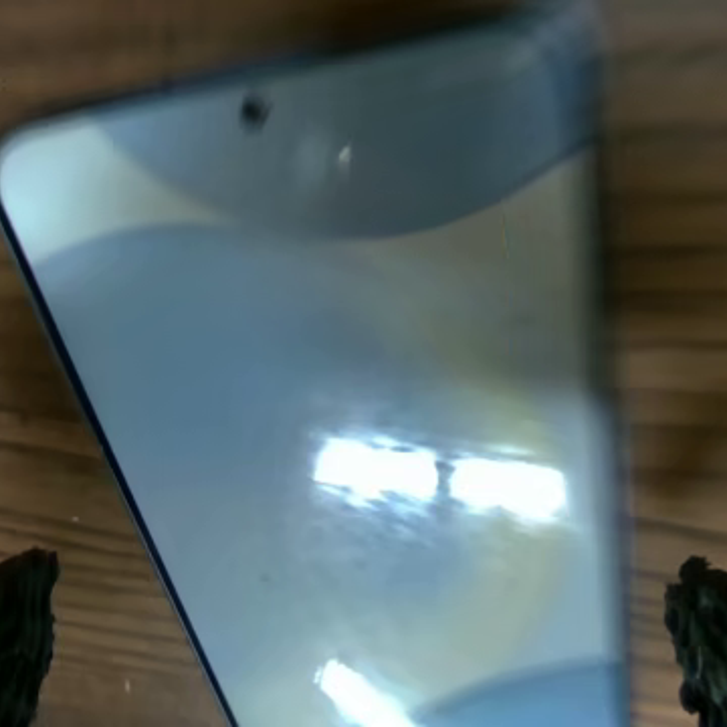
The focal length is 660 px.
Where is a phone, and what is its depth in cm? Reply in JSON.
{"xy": [301, 225], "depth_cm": 9.3}
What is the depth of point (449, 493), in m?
0.111
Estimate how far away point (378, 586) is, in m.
0.120
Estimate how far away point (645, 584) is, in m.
0.117
